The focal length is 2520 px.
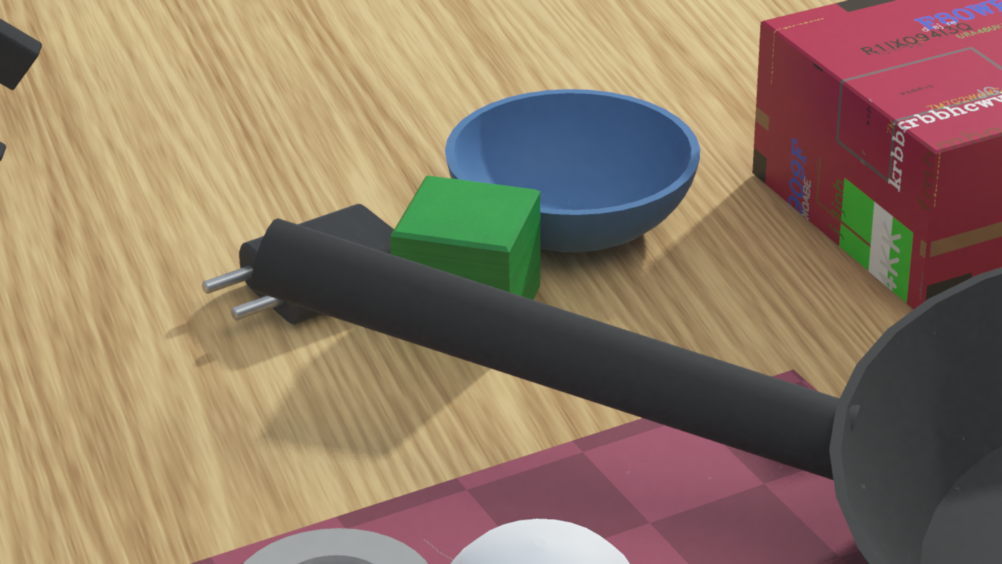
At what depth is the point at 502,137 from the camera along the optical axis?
87.4cm

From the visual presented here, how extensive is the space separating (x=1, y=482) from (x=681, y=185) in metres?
0.240

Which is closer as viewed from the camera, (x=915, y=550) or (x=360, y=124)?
(x=915, y=550)

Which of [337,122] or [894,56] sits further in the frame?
[337,122]

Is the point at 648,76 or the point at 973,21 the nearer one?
the point at 973,21

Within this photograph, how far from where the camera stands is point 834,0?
1003 mm

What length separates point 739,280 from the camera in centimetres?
82.8

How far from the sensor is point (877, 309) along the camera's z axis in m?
0.812

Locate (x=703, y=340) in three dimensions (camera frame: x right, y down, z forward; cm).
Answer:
(6.4, 1.8, 79.8)

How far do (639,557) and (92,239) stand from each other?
248mm

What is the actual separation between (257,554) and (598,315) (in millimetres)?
177

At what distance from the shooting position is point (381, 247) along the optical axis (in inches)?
32.05

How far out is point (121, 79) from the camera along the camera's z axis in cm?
95.0

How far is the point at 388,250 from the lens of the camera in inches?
32.05

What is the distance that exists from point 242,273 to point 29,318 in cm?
7.0

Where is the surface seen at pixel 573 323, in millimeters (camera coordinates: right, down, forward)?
(20, 11, 698)

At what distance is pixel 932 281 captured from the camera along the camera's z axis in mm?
804
